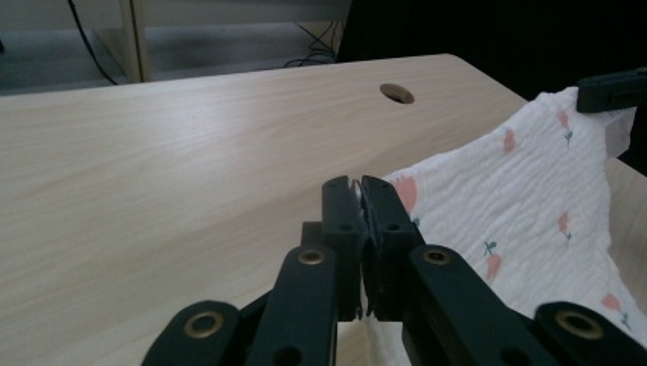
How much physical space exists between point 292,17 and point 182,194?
1.567m

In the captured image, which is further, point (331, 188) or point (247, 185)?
point (247, 185)

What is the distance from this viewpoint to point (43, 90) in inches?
46.26

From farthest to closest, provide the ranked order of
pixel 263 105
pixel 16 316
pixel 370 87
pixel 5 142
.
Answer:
pixel 370 87 > pixel 263 105 > pixel 5 142 > pixel 16 316

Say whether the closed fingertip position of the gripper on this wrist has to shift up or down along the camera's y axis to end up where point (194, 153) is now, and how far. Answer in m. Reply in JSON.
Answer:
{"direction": "up", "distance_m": 0.032}

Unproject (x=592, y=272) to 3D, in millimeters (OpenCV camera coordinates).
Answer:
(209, 69, 255)

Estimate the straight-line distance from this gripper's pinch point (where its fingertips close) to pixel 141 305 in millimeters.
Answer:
143

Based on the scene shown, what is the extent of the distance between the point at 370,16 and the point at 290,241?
1.273m

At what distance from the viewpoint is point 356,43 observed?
137.6 cm

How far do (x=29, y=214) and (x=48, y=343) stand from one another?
0.283 feet

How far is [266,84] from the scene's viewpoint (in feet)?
1.231

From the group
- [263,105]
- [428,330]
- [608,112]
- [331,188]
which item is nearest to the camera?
[428,330]

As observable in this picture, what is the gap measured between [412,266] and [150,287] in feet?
0.572

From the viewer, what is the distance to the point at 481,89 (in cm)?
52.9

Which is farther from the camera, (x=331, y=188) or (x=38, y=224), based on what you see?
(x=38, y=224)

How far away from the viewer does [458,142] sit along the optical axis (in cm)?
39.4

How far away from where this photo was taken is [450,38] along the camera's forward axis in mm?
1121

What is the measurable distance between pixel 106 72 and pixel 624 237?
5.315 ft

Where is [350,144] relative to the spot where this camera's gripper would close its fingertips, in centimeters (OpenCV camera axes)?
(1.7, -4.7, 22.2)

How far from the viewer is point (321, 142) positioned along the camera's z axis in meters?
0.326

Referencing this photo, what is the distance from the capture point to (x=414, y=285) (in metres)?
0.068

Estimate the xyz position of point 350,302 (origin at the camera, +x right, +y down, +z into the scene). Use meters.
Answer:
(0.006, 0.029, 0.080)

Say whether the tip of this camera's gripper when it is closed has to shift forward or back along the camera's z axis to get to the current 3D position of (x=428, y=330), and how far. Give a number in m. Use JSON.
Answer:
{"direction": "back", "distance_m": 0.046}

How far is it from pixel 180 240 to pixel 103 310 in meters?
0.056

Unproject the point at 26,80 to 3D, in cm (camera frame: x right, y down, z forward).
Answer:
(-107.6, -37.4, 119.2)

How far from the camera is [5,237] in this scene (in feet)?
0.619

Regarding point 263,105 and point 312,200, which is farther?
point 263,105
